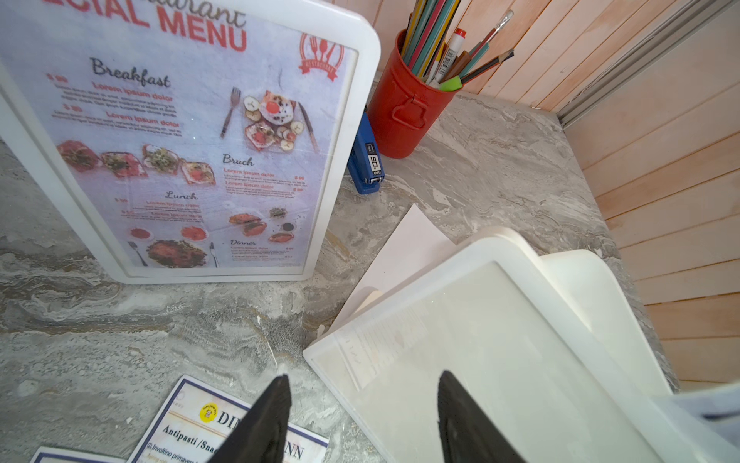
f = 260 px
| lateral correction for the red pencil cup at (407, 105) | right |
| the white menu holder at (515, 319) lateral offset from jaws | right 6.5 cm |
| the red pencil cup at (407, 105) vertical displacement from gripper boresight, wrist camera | up 8.0 cm |
